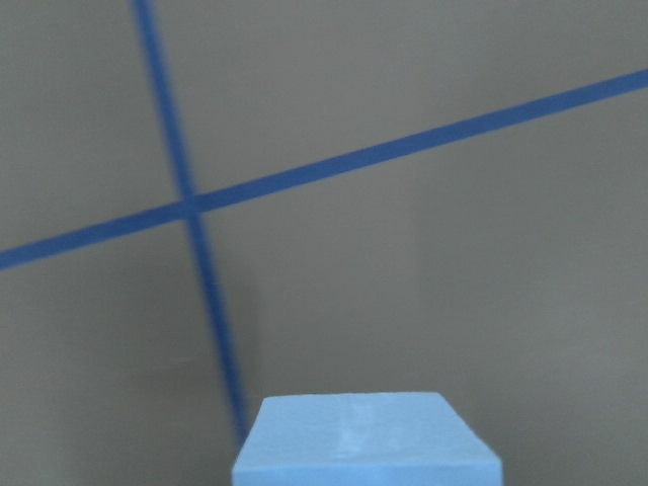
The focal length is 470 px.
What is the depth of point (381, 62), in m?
0.262
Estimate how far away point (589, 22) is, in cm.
26.2
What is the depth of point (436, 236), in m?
0.265
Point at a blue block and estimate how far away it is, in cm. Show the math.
Position in the image: (349, 439)
Opposite edges: (247, 439), (479, 439)
Span in pixels = 479 - 247 = 232 px
Real span: about 6.0 cm
Distance = focal length * real span / span in pixels = 470 * 6.0 / 232 = 12.2 cm
